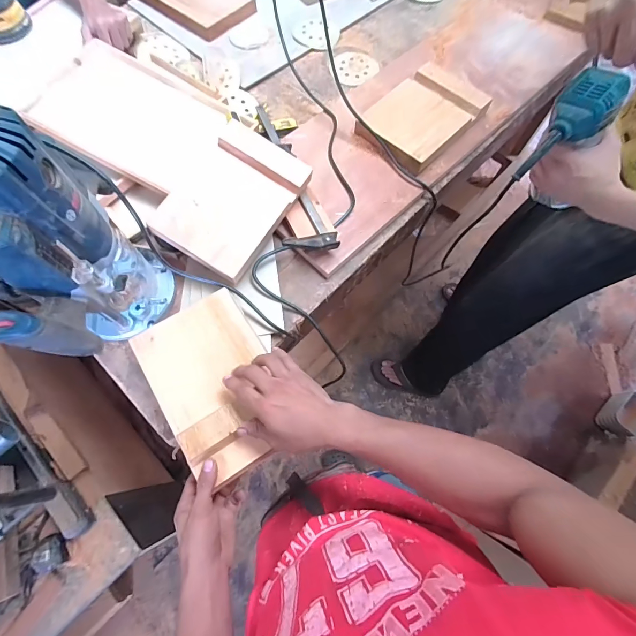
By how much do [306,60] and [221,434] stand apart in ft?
2.940

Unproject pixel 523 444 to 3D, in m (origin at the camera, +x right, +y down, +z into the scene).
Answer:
(0.781, 0.479, 1.326)

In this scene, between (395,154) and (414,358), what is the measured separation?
93.0 cm

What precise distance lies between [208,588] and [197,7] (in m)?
1.217

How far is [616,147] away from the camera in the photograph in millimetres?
502

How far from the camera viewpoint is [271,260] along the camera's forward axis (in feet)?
2.098

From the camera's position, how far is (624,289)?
155.2cm

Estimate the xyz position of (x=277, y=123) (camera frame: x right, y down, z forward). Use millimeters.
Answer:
(-90, -425, 764)

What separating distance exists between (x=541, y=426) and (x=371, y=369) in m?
0.684

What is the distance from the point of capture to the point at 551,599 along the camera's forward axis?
208 millimetres

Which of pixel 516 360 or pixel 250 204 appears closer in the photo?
pixel 250 204

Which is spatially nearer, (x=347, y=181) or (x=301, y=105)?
(x=347, y=181)

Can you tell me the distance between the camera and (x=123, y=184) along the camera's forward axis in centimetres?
66.8

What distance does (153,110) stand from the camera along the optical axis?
2.324 feet

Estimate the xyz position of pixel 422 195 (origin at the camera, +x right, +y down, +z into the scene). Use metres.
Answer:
(0.211, -0.246, 0.702)

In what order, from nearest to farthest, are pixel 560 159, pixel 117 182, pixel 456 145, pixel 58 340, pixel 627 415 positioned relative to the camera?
pixel 58 340, pixel 560 159, pixel 117 182, pixel 456 145, pixel 627 415

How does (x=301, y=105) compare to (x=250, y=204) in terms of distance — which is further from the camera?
(x=301, y=105)

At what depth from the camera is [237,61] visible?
0.841 m

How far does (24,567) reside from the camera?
724 mm

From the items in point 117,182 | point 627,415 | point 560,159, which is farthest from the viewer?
point 627,415

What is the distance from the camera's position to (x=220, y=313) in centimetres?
54.5

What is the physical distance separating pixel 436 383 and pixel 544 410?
424 millimetres

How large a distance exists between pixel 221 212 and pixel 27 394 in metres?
0.676
